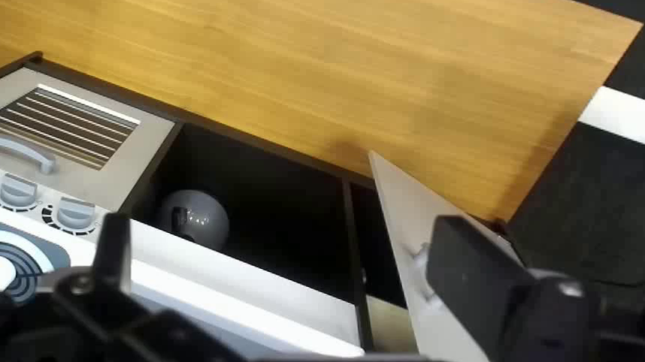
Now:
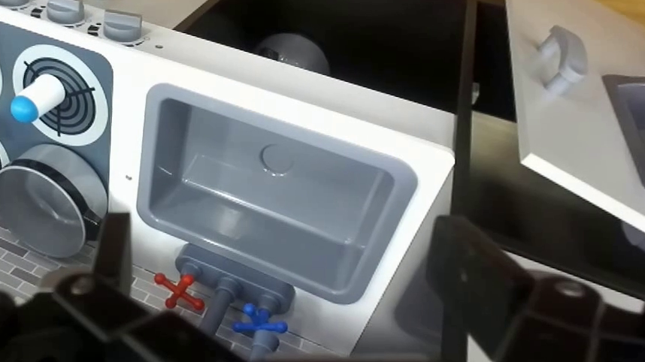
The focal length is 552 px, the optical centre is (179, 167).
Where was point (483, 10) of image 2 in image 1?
[355, 192]
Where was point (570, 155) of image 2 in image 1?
out of view
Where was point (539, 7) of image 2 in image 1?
[403, 208]
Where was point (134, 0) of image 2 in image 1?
[77, 176]
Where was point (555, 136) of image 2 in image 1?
[441, 351]
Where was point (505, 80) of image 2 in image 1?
[381, 263]
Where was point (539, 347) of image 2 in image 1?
on the gripper
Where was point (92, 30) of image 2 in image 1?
[46, 214]
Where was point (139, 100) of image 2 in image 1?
hidden
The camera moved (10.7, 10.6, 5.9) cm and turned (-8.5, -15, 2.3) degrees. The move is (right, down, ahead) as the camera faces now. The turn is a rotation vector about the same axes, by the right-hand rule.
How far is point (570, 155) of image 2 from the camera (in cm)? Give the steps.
Match in image 1: out of view, so can't triangulate
Estimated depth ≈ 36.4 cm
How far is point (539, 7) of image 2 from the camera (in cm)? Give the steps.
Match in image 1: (403, 208)
Lens distortion: small
Corrected for the turn = (403, 208) rotated by (8.5, 15, -2.3) degrees = (597, 112)
Disparity in y = 112 - 7 = 105 px
Pixels from centre = 112 - 167 = -55 px
Depth = (focal length * move down - pixels from centre * move ahead) / disparity = (552 * 10.6 - (-55) * 5.9) / 105 = (5851.2 - (-324.5)) / 105 = 6175.7 / 105 = 58.8 cm
